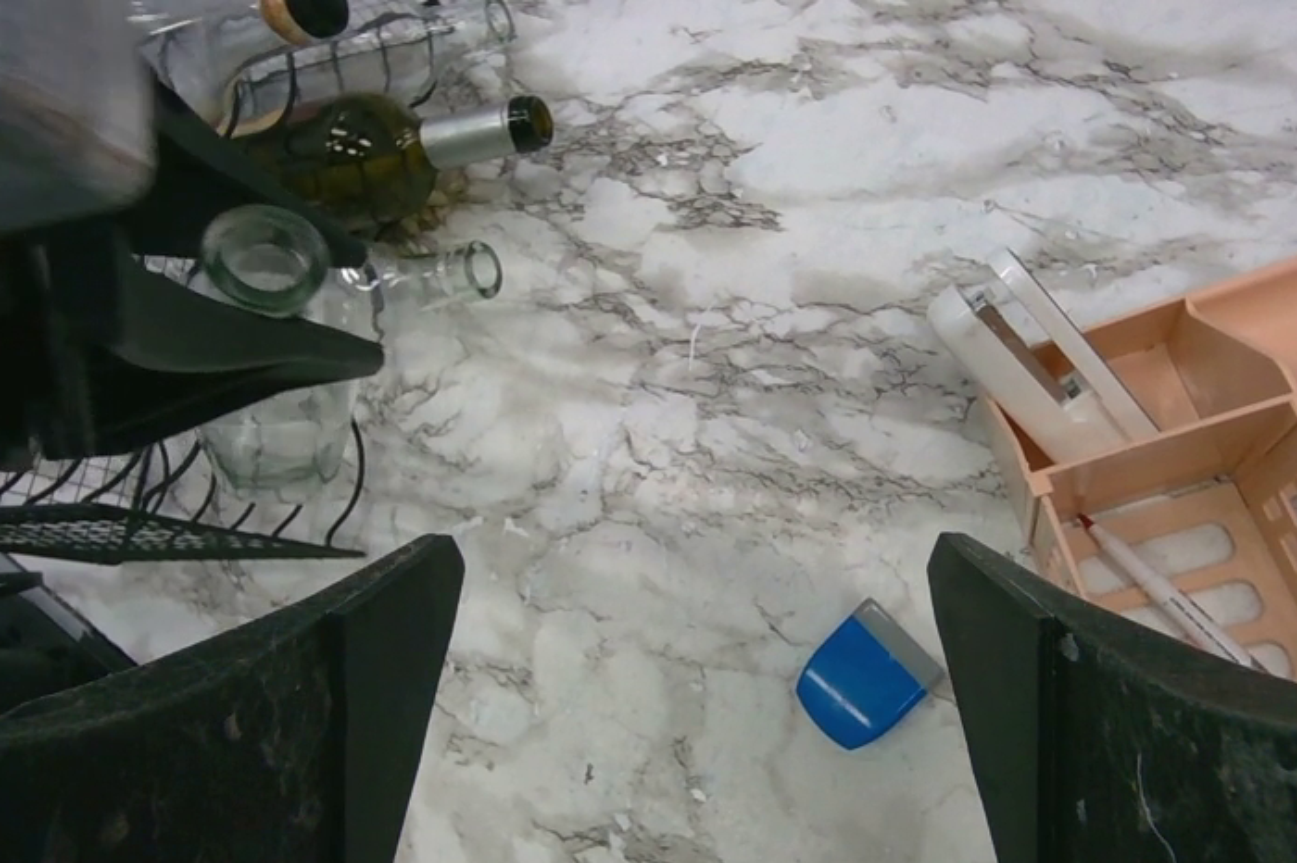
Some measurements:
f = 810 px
Q: Suppose the camera faces due south. Is the small blue block @ (x=869, y=675) on the east or west side of the bottle @ (x=358, y=156)?
A: West
Q: If a caption for this image read 'the bottle @ (x=358, y=156) is on the right, the small blue block @ (x=869, y=675) is on the left', would the caption contain an error?
A: Yes
